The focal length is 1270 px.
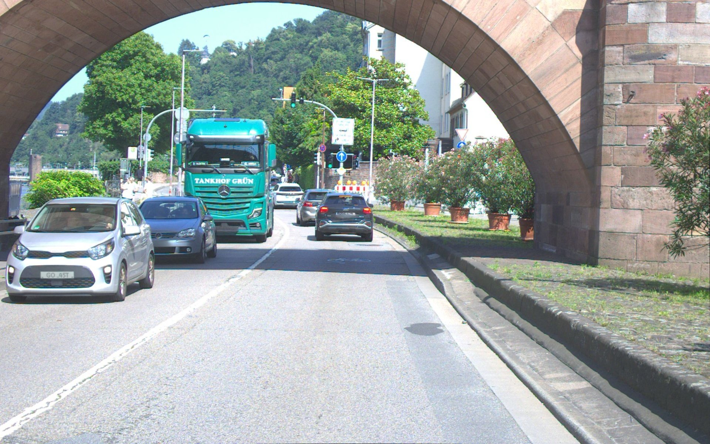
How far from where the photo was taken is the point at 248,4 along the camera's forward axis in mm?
27627

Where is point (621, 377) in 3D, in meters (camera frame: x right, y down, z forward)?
(2.02, 1.20, 9.54)

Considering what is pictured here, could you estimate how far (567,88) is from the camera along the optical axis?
67.6ft

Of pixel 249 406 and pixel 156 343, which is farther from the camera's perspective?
pixel 156 343

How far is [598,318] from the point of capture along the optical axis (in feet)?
39.5

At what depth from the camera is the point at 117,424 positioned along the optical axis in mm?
8304

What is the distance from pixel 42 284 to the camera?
17.5 meters

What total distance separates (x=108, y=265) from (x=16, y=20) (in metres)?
5.81

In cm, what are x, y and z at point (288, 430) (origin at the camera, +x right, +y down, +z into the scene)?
(-42, 139, 834)

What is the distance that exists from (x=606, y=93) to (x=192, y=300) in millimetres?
7605

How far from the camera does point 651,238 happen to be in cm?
1965

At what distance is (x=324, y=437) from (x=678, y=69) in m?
13.0

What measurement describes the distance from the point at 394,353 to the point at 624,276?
7.87 m

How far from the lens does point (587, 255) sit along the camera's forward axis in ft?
72.7

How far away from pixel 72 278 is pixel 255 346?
18.0 ft

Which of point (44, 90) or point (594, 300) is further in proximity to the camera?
point (44, 90)

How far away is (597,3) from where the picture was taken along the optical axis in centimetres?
2058

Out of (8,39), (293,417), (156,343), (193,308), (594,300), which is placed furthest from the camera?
(8,39)

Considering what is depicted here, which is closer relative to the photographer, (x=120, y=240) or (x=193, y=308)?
(x=193, y=308)

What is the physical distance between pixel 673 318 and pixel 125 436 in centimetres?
621

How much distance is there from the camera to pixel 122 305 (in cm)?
1729

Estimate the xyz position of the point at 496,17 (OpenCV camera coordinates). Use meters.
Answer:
(2.34, -3.22, 20.62)

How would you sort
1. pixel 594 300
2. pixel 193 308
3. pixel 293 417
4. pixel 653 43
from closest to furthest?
1. pixel 293 417
2. pixel 594 300
3. pixel 193 308
4. pixel 653 43
